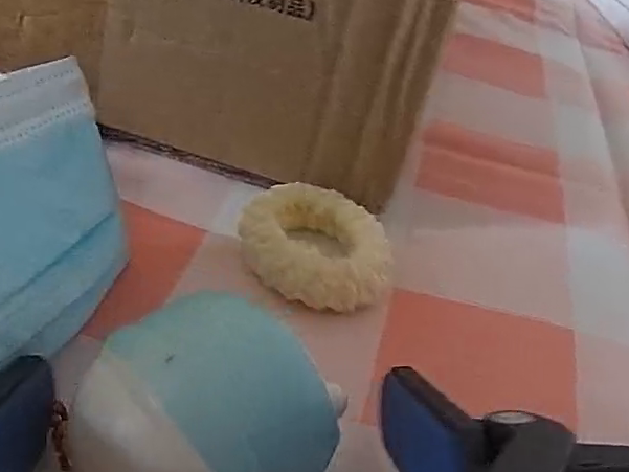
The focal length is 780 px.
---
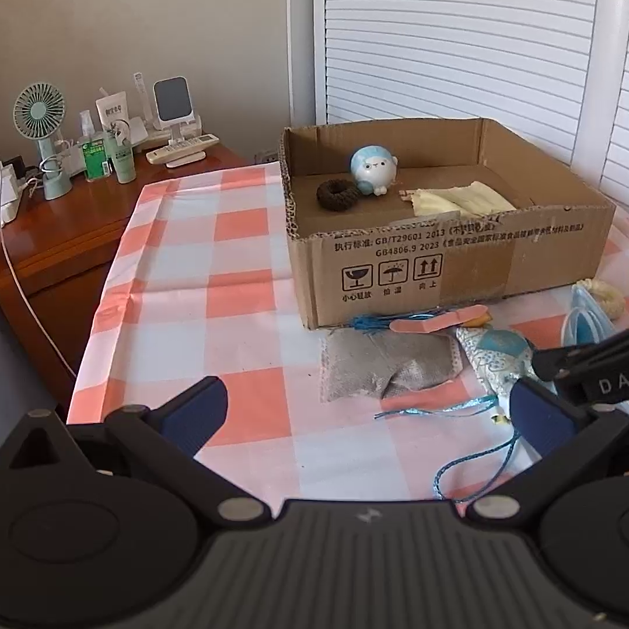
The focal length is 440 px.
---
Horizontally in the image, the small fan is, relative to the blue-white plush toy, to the left.
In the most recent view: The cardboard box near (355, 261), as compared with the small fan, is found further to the right in the image.
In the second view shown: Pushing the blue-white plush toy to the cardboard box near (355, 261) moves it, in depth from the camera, closer
